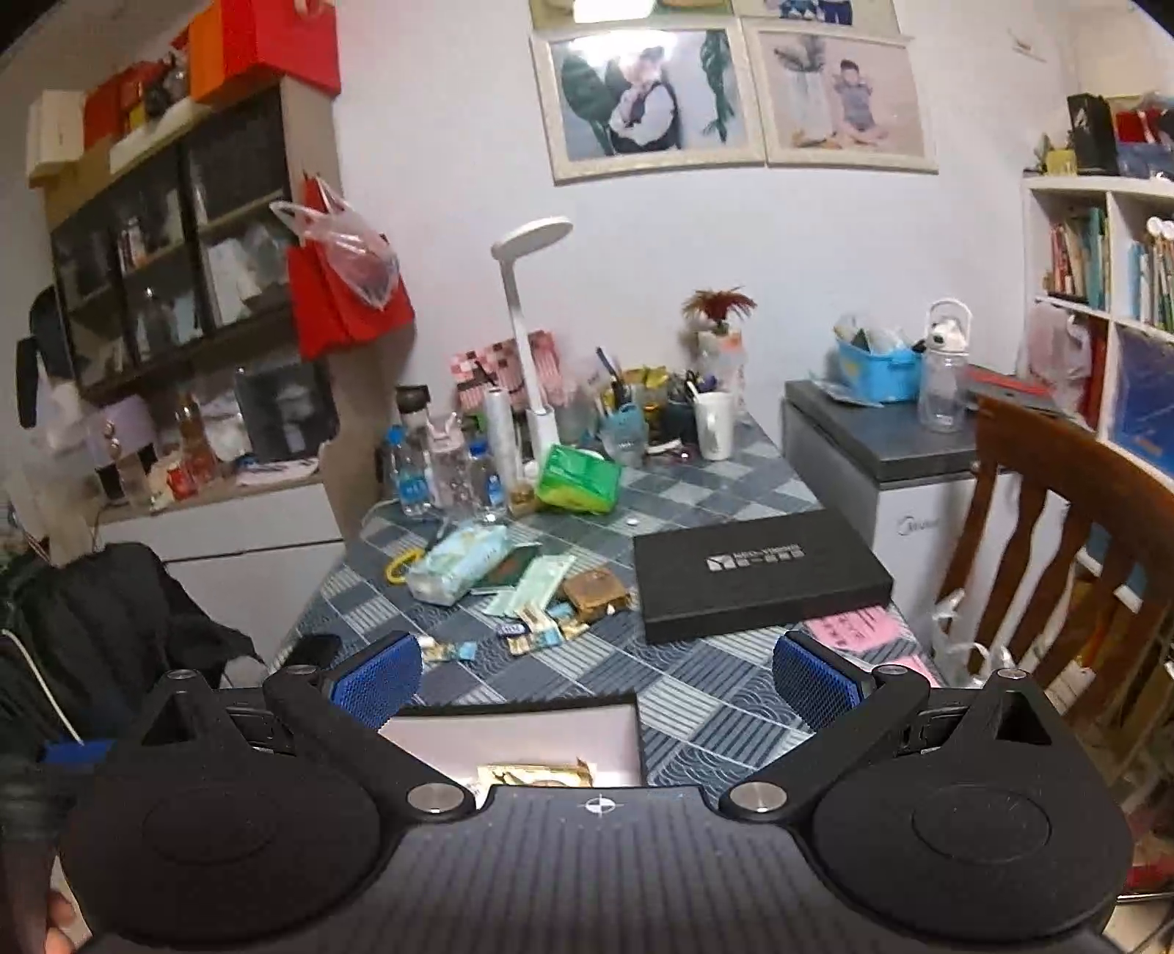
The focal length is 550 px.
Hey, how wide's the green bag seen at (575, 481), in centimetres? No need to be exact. approximately 14 centimetres
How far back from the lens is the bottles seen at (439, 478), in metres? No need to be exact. approximately 1.01 metres
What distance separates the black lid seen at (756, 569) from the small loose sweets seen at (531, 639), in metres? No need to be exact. approximately 0.30 metres
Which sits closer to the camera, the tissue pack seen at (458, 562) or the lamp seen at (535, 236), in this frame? the tissue pack
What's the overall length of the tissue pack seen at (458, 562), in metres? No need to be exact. approximately 0.17 metres
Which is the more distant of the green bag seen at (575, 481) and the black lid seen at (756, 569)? the green bag
